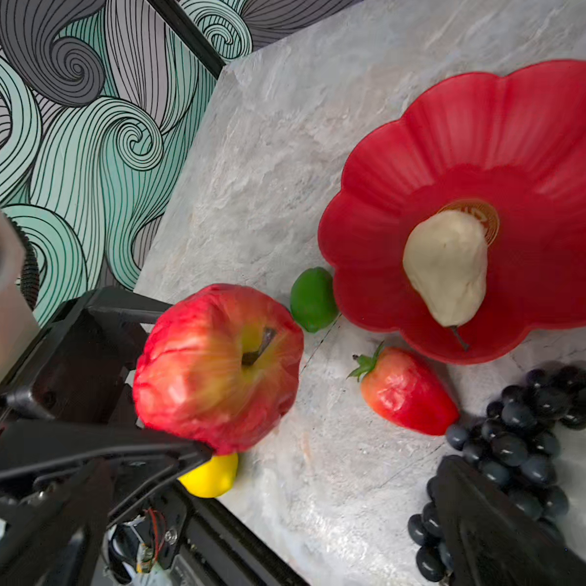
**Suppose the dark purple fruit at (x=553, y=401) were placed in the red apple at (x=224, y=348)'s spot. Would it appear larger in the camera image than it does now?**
yes

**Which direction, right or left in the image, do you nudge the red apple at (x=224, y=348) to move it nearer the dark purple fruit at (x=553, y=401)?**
right

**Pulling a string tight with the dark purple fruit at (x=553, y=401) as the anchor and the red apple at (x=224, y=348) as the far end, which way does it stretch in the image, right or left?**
left

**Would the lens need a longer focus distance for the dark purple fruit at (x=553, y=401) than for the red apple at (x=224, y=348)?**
yes

